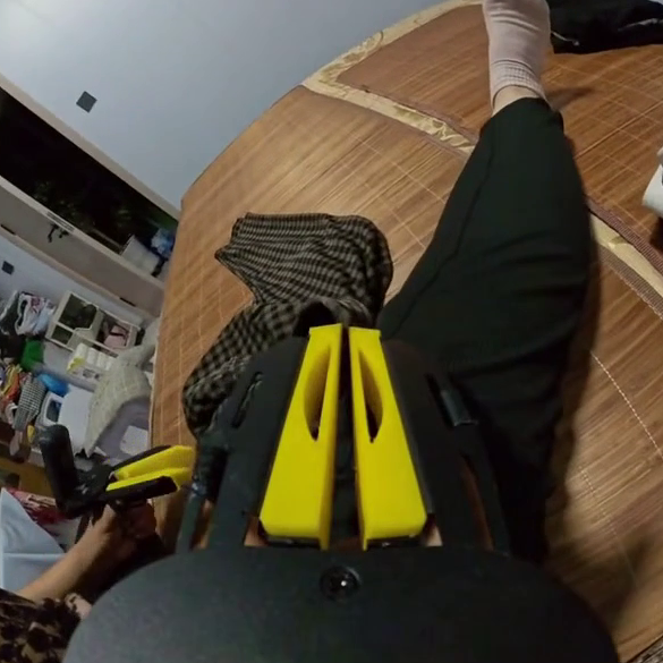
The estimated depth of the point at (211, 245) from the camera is 86 cm.
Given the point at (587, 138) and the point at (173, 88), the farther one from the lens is the point at (173, 88).
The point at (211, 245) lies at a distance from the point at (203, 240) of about 10 cm.
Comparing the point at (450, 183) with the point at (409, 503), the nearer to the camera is the point at (409, 503).
